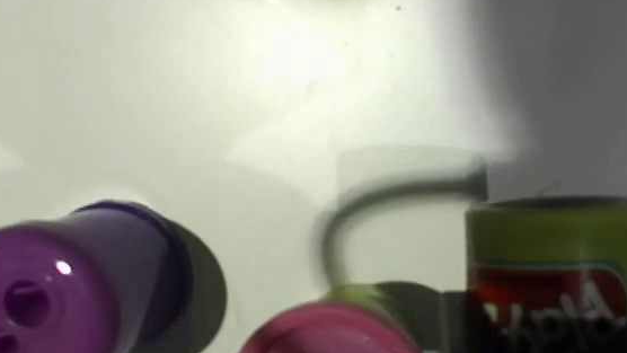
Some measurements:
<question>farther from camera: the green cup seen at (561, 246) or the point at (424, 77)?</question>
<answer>Farther: the point at (424, 77)</answer>
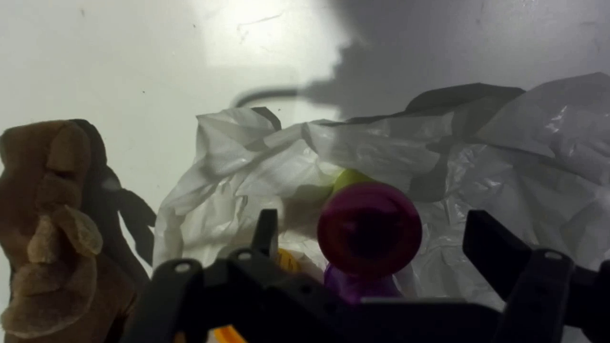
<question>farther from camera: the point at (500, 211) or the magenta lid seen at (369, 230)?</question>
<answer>Farther: the point at (500, 211)</answer>
